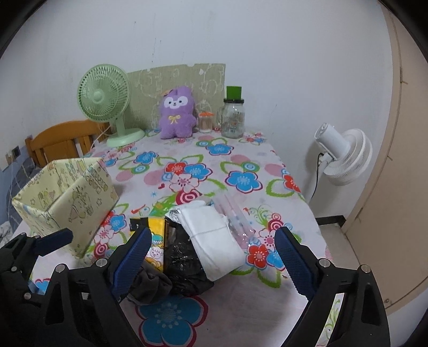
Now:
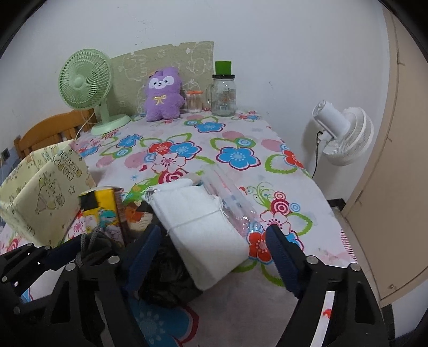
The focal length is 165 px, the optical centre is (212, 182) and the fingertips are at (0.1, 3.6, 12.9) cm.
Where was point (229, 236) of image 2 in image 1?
[234, 247]
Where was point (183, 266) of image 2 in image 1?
[200, 264]
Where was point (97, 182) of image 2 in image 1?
[119, 196]
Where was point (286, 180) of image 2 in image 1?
[283, 203]
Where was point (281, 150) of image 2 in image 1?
[281, 174]
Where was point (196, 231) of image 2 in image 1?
[210, 239]
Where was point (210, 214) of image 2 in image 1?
[220, 228]
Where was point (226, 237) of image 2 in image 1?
[231, 248]
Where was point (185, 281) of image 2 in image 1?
[201, 275]
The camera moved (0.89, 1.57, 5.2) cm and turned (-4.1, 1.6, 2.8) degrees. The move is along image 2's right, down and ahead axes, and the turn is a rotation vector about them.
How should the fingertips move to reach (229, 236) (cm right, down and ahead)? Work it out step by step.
Match in image 1: (234, 247)
Lens distortion: small
With the camera's turn undone = (234, 247) rotated by (4.1, -1.6, -2.8) degrees = (232, 233)
Shift in x = 232 - 229 = 3 px, too small to triangulate
Estimated depth ~ 13.5 cm
Right of the camera ~ 1.4 cm
Down from the camera ~ 4.6 cm
Offset = (right, down, depth) - fingertips = (1.4, 4.6, 13.5) - (0.1, 3.6, 12.9) = (1.3, 1.0, 0.6) cm
Would the fingertips close on that exact spot? maybe
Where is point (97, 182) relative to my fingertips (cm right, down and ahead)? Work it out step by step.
Match in image 1: (119, 196)
Lens distortion: too large to triangulate
Estimated depth ~ 25.2 cm
Right of the camera ~ -21.4 cm
Down from the camera ~ 0.0 cm
Offset = (right, down, depth) - fingertips = (-21.4, 0.0, 25.2) - (0.1, 3.6, 12.9) = (-21.5, -3.6, 12.3) cm
Would the fingertips close on that exact spot? no
